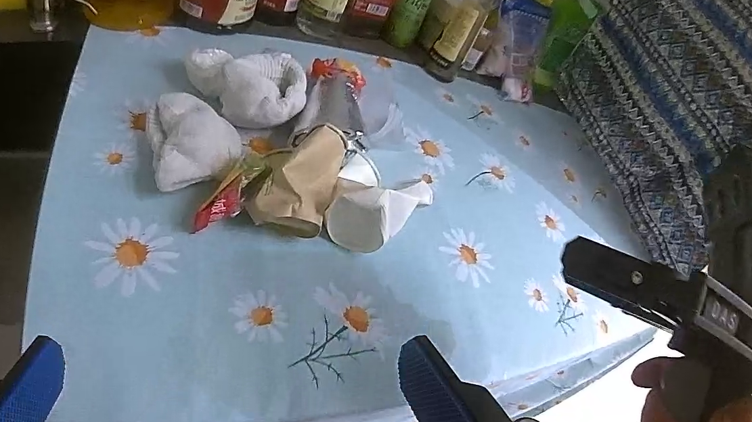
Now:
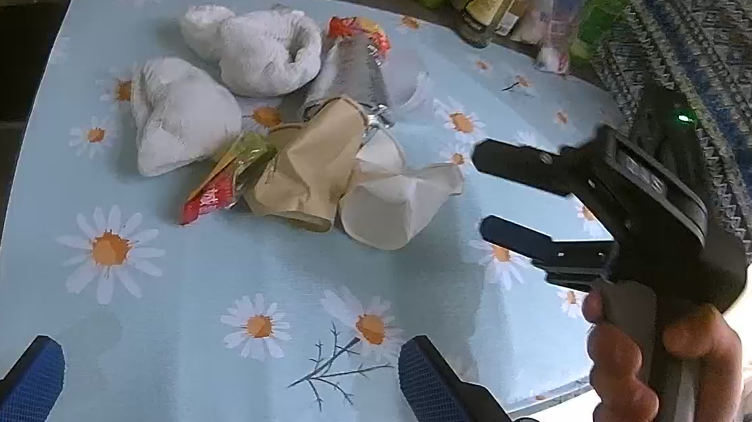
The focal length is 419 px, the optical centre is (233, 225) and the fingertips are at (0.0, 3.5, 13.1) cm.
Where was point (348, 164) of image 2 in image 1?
[331, 181]
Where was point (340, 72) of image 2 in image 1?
[323, 105]
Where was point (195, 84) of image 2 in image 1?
[202, 115]
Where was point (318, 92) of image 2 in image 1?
[304, 123]
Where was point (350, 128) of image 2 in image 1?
[334, 150]
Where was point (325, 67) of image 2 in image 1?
[310, 102]
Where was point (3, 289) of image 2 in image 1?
[36, 286]
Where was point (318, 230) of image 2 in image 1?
[307, 236]
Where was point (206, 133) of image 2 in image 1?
[214, 156]
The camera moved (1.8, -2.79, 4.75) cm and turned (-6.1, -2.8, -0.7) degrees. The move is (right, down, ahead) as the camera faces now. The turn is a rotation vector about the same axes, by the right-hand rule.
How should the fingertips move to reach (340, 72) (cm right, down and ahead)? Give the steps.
Same point in image 1: (323, 105)
Lens distortion: too large to triangulate
Depth ≈ 29.6 cm
Right of the camera ≈ 8.1 cm
Down from the camera ≈ -11.7 cm
Offset = (right, down, depth) − fingertips = (8.1, -11.7, 29.6) − (0.0, 3.5, 13.1) = (8.1, -15.2, 16.5) cm
Between the fingers? no
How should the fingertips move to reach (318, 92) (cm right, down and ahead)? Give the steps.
Same point in image 1: (304, 123)
Lens distortion: too large to triangulate
Depth ≈ 29.4 cm
Right of the camera ≈ 6.2 cm
Down from the camera ≈ -9.8 cm
Offset = (right, down, depth) − fingertips = (6.2, -9.8, 29.4) − (0.0, 3.5, 13.1) = (6.2, -13.3, 16.3) cm
Between the fingers? no
